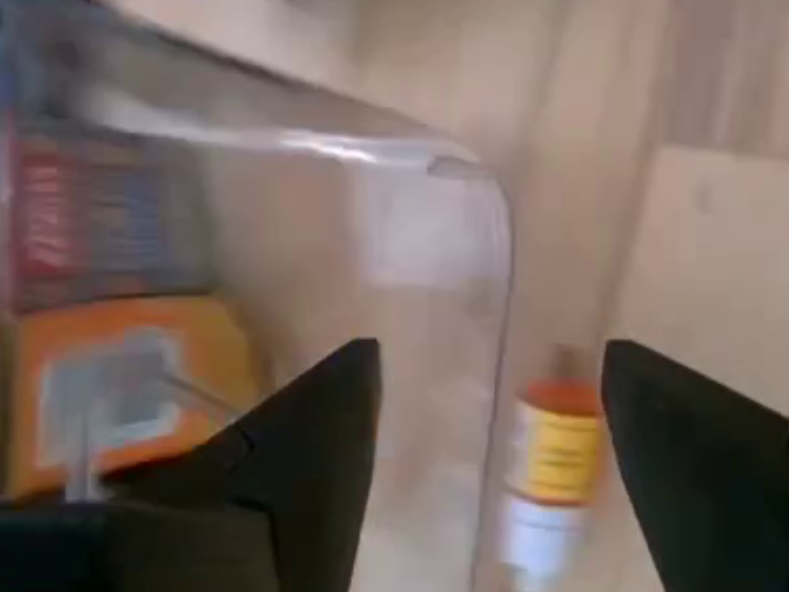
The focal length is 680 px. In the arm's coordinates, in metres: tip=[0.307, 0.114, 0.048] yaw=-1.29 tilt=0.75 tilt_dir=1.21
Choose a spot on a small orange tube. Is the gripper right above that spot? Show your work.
Small orange tube: pixel (552, 472)
Where the gripper would land: (623, 355)
Gap right in the image ≈ -0.011 m
Gap up in the image ≈ -0.025 m
Image right, in the arm's axes = (cos(yaw), sin(yaw)) = (cos(-1.29), sin(-1.29)) = (0.277, -0.961)
Image up, in the arm's axes = (-sin(yaw), cos(yaw)) = (0.961, 0.277)
Move = gap right × image right + gap up × image up = -0.011 × (0.277, -0.961) + (-0.025) × (0.961, 0.277) = (-0.027, 0.004) m
New position = tip + move = (0.307, 0.114) + (-0.027, 0.004) = (0.280, 0.118) m
Distance to move = √((-0.027)² + 0.004²) = 0.027 m
Lined up (within 0.02 m)? 0.027 ≥ 0.02, so no
